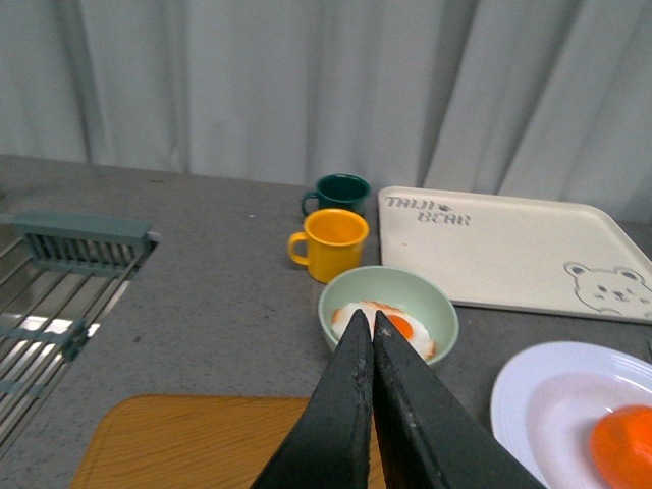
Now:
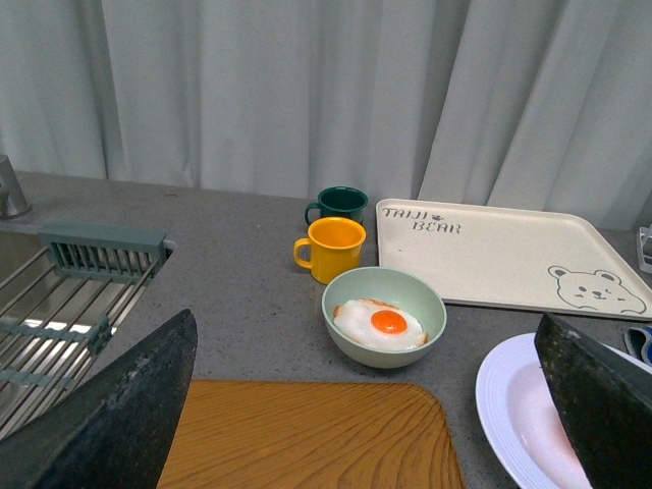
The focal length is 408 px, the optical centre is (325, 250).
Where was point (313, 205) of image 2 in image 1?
[310, 194]
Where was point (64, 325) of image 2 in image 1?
[39, 325]
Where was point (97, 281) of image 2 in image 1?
[77, 275]
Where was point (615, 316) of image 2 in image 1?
[638, 320]
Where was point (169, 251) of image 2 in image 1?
[154, 243]
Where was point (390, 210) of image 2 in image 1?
[394, 199]
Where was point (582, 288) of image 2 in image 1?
[602, 288]
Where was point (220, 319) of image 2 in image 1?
[207, 322]
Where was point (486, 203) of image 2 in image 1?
[498, 192]
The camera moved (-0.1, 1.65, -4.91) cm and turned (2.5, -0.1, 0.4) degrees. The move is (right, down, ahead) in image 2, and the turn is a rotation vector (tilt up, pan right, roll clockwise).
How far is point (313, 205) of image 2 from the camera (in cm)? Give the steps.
Same point in image 1: (310, 194)
Lens distortion: small
With the camera's turn undone = (310, 194) rotated by (-2.5, 0.1, -0.4) degrees = (310, 212)
Disparity in y = 212 − 205 = 7 px, too small to triangulate
Depth ≈ 62.2 cm
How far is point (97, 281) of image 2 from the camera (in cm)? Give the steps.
Same point in image 1: (77, 275)
Lens distortion: small
With the camera's turn undone = (77, 275) rotated by (-2.5, 0.1, -0.4) degrees = (77, 295)
Disparity in x = 77 − 97 = -20 px
Pixels from centre = 77 − 325 = -248 px
Depth = (focal length × move right − pixels from centre × move ahead) ÷ disparity = (408 × (-0.1) − (-248) × (-4.91)) ÷ (-20) = (-40.8 − 1217.68) ÷ (-20) = -1258.48 ÷ (-20) = 62.9 cm
